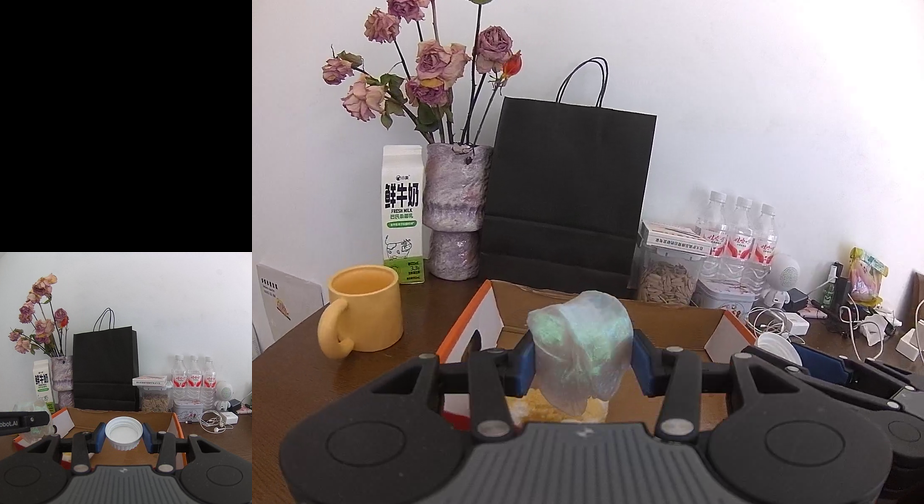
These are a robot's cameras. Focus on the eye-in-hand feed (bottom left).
For this image, determine the depth of the black paper bag at (104, 368).
[A] 14.4in
[B] 20.7in
Answer:
[B]
What is the direct line distance between the white screw lid at (124, 433) and the open cardboard box at (83, 420)?
[A] 7.3in
[B] 13.2in
[C] 23.7in
[D] 42.8in
Answer:
[B]
Of the point at (169, 335) and the open cardboard box at (83, 420), is the latter farther from the camera?
[A] Yes
[B] No
Answer:
[B]
